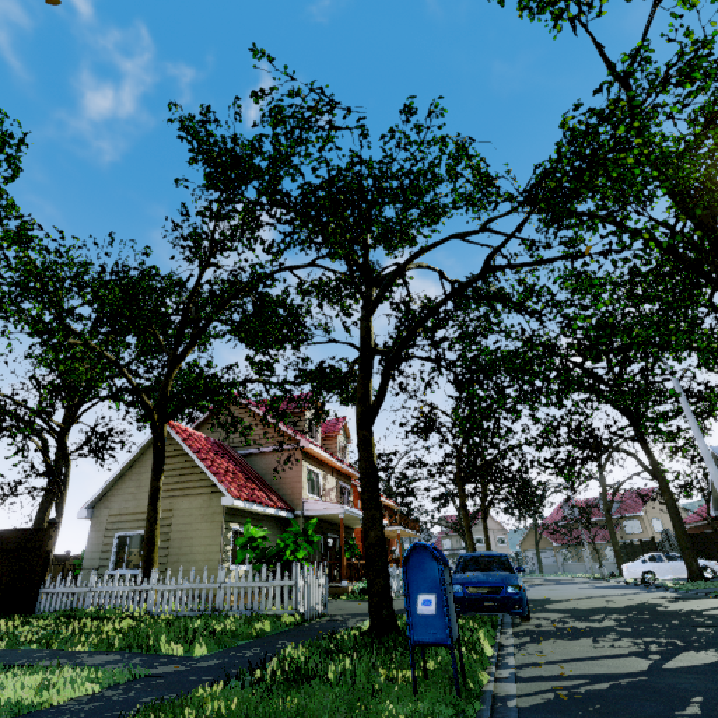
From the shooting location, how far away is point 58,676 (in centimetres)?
503

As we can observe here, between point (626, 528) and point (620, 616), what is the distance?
60615 millimetres

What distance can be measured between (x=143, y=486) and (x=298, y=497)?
6.71 meters

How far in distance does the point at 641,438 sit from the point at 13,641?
2717 cm

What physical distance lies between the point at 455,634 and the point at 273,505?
1494cm

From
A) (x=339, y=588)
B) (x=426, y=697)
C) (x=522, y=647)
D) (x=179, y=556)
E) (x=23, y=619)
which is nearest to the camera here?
(x=426, y=697)

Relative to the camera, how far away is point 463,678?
192 inches

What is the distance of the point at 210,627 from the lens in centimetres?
846

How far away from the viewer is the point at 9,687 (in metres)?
4.55

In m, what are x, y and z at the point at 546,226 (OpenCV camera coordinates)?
(5.01, -3.64, 12.34)

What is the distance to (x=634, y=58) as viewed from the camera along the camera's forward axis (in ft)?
36.0

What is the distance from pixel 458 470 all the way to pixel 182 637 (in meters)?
27.7

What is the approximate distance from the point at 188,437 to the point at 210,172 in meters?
10.7

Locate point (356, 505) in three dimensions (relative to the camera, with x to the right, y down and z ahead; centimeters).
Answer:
(-43, 1138, 3589)

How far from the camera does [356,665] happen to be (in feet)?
17.0

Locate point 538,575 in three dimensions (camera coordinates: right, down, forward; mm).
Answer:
(20695, 25309, 56184)

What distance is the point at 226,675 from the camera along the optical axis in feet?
17.0

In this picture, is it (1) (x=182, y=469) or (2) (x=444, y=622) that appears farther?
(1) (x=182, y=469)

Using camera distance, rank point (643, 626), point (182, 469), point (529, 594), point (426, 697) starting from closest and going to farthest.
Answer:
point (426, 697), point (643, 626), point (182, 469), point (529, 594)

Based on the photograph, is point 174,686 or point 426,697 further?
point 174,686

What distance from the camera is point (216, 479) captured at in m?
16.2

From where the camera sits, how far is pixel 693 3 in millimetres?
10151

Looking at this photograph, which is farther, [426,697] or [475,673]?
[475,673]
